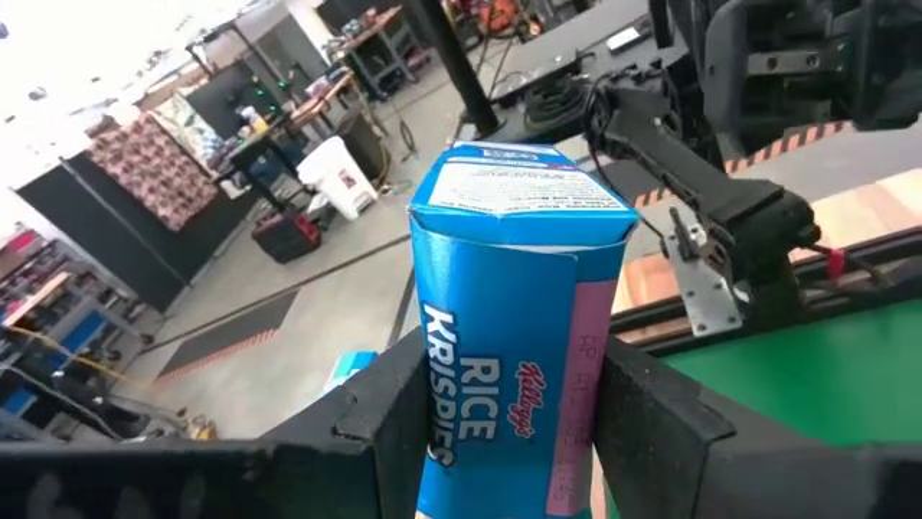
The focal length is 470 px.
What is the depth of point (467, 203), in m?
0.085
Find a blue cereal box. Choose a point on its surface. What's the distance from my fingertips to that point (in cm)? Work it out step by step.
Where the fingertips would meet: pixel (508, 345), depth ≈ 11.0 cm
Blue cereal box: pixel (520, 225), depth ≈ 7.9 cm
Forward = object depth − fingertip depth = 7.9 − 11.0 = -3.1 cm
Right of the fingertips ≈ -0.1 cm
Down from the fingertips ≈ -2.6 cm
Distance = √(forward² + right² + down²) = √((-3.1)² + (-0.1)² + (-2.6)²) = 4.0 cm
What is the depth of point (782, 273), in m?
0.453
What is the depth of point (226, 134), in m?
3.780
